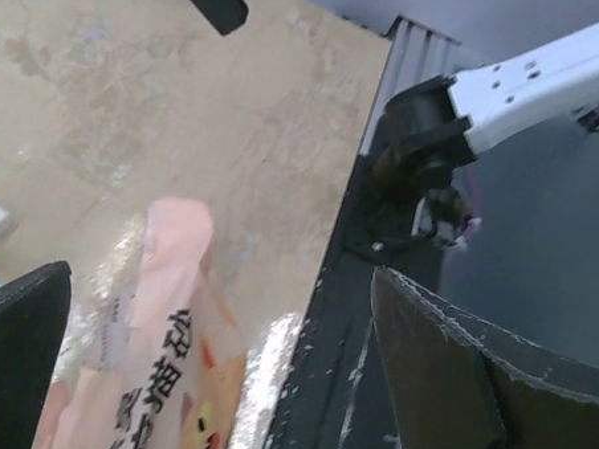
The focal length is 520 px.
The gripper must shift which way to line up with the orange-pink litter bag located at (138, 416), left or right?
Left.

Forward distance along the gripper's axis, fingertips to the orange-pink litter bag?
0.012 m.

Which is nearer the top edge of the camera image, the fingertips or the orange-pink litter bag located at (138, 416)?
The fingertips.

